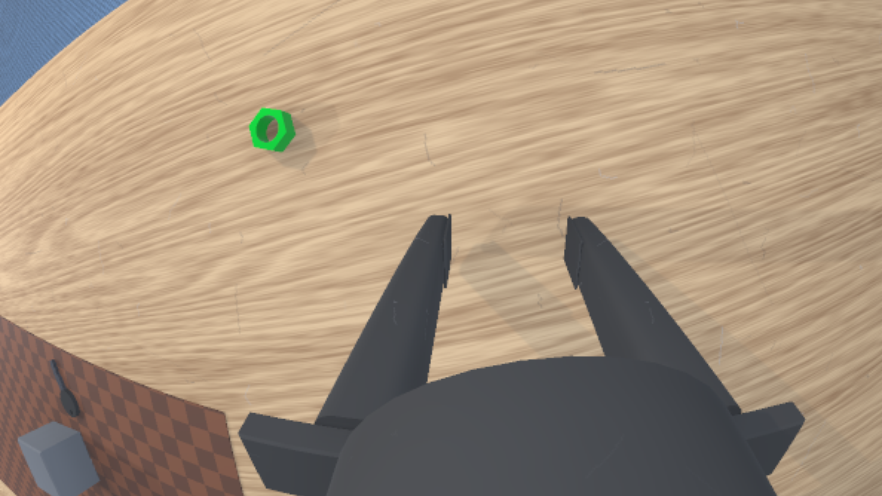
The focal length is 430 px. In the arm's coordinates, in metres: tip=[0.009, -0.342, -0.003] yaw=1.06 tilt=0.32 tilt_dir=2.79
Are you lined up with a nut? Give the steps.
Nut: pixel (262, 129)
Where the gripper would land: (508, 235)
Offset right in the picture ≈ -0.099 m
Offset up in the picture ≈ 0.039 m
Picture right, in the arm's axes = (cos(yaw), sin(yaw)) = (cos(1.06), sin(1.06)) = (0.489, 0.872)
Picture up, in the arm's axes = (-sin(yaw), cos(yaw)) = (-0.872, 0.489)
Move = offset right · picture right + offset up · picture up = -0.099 · (0.489, 0.872) + 0.039 · (-0.872, 0.489) = (-0.082, -0.067) m
Target = tip + move = (0.009, -0.342) + (-0.082, -0.067) = (-0.073, -0.409) m
Distance to move = √((-0.082)² + (-0.067)²) = 0.106 m
Lined up (within 0.02 m)? 0.106 ≥ 0.02, so no
